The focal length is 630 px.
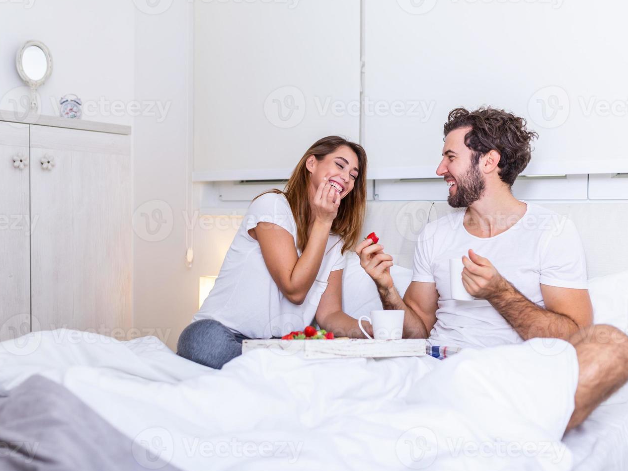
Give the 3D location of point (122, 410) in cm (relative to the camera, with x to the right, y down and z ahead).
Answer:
(-32, 30, 108)

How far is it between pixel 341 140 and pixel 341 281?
517 millimetres

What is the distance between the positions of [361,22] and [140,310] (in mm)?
1696

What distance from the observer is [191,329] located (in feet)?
6.69

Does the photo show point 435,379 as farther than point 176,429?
Yes

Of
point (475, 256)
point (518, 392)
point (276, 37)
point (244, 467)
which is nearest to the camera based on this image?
point (244, 467)

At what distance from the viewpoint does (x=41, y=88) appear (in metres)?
2.77

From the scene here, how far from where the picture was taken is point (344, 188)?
2.25 meters

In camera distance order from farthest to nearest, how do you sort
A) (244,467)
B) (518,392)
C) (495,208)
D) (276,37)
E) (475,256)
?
(276,37)
(495,208)
(475,256)
(518,392)
(244,467)

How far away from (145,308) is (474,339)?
1766 mm

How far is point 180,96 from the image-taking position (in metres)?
3.15

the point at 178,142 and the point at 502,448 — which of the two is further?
the point at 178,142

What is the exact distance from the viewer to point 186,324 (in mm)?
3204

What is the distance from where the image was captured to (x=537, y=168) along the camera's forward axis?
2223mm

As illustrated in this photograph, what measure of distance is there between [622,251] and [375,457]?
1274 millimetres

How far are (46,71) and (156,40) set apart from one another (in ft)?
1.99

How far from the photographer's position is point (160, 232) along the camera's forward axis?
311cm

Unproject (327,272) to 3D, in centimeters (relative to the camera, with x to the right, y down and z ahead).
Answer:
(5, 13, 227)

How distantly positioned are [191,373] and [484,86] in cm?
153

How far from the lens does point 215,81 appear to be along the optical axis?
10.1 feet

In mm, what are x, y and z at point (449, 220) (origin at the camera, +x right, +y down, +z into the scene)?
(467, -51, 2176)

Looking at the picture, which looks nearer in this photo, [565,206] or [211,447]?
[211,447]

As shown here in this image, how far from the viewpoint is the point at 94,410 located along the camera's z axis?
1027mm
